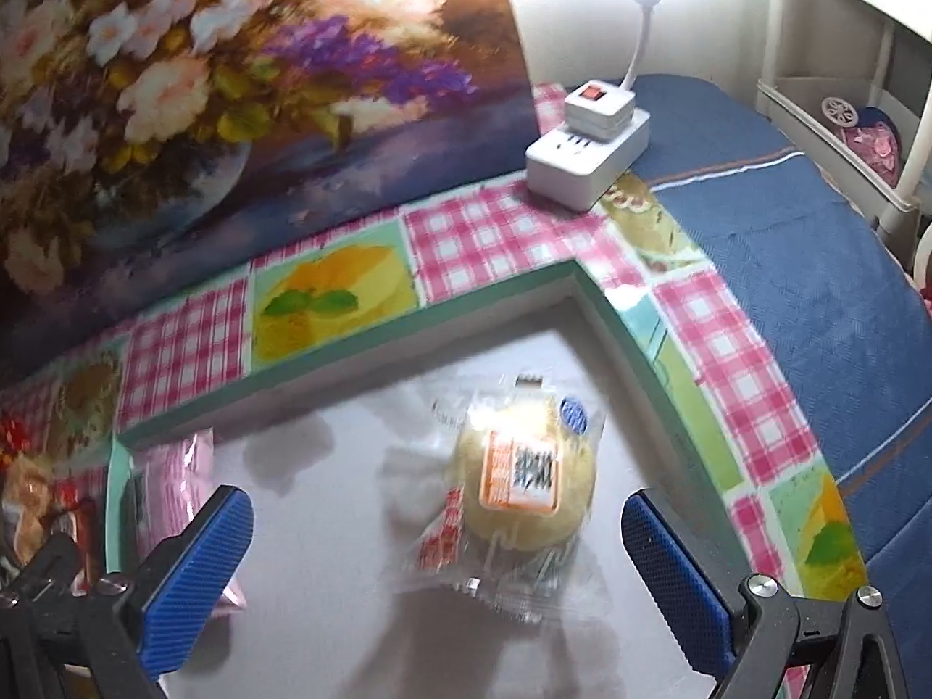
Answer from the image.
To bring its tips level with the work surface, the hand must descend 7 cm.
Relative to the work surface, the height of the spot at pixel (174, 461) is 4 cm.
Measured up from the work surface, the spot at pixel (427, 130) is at 5 cm.
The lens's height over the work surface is 20 cm.
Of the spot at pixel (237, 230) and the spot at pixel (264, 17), the spot at pixel (237, 230) is lower.
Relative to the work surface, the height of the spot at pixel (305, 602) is 0 cm.
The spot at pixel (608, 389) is 0 cm above the work surface.
